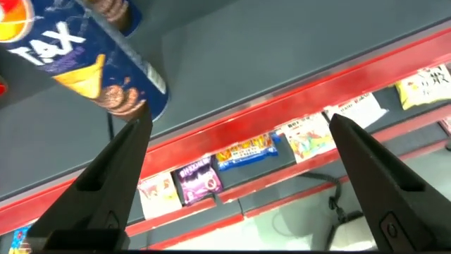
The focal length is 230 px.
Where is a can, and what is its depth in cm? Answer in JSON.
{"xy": [55, 32], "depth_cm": 14.3}
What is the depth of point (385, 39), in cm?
22.4
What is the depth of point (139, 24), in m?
0.318
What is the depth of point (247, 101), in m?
0.235
